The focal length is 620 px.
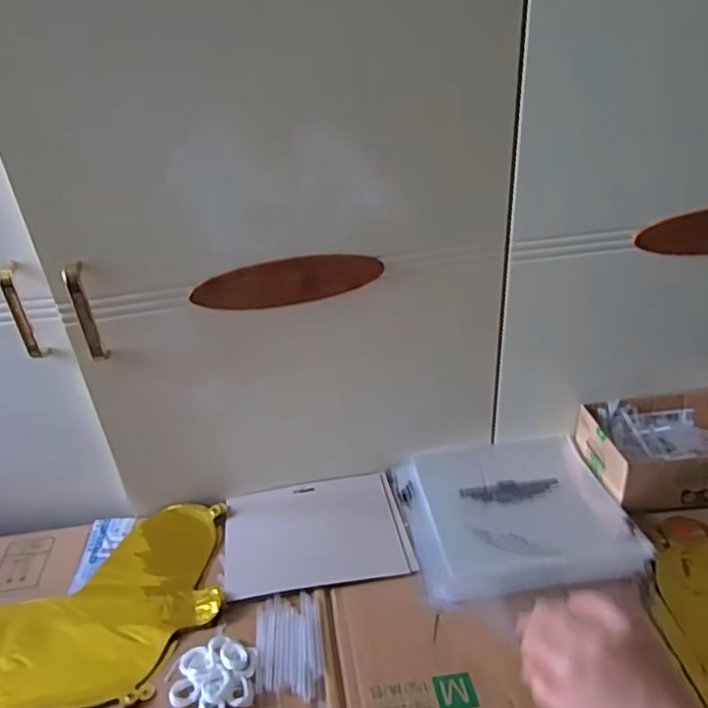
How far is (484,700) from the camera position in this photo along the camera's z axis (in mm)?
511

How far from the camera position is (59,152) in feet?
1.967

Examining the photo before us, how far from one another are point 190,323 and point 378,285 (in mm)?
226

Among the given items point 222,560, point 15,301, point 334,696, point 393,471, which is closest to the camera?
point 334,696

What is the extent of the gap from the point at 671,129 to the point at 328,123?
445 millimetres

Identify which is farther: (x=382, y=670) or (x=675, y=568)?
(x=675, y=568)

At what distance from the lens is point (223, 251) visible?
744 millimetres

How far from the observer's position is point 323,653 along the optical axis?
1.817 feet

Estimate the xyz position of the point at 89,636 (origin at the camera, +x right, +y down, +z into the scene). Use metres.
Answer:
(-0.265, 0.283, 0.582)

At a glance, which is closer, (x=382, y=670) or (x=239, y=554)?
(x=382, y=670)

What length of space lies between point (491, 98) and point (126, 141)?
0.400 meters

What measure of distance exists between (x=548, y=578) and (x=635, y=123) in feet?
1.988

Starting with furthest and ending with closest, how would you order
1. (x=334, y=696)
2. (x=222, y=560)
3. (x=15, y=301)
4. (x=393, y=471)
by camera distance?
1. (x=393, y=471)
2. (x=222, y=560)
3. (x=15, y=301)
4. (x=334, y=696)

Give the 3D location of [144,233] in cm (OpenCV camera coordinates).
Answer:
(-23.3, -13.1, 68.3)

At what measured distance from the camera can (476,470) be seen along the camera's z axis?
0.751 m

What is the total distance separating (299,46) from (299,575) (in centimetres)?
58.0

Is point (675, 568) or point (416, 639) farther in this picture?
point (675, 568)

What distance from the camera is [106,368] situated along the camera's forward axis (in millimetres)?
636

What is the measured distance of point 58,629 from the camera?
0.592 m

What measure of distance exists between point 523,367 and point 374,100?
362 millimetres

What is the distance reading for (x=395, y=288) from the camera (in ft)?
2.467

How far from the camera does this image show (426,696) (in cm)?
51.8

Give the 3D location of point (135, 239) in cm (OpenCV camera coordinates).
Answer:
(-24.1, -12.3, 67.6)
